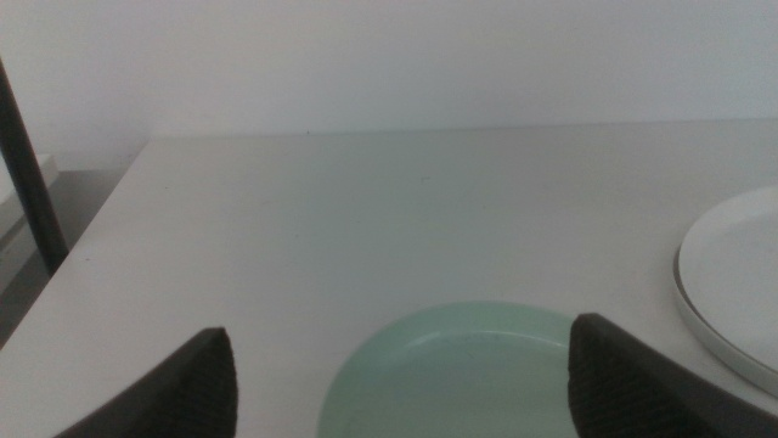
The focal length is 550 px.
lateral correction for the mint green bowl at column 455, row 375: Right.
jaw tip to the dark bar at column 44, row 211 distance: 409 millimeters.
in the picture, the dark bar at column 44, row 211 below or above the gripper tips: Above.
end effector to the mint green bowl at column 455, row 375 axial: 158 millimeters.
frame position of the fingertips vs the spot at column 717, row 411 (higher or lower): Higher.
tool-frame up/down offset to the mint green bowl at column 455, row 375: Down 121 millimeters.
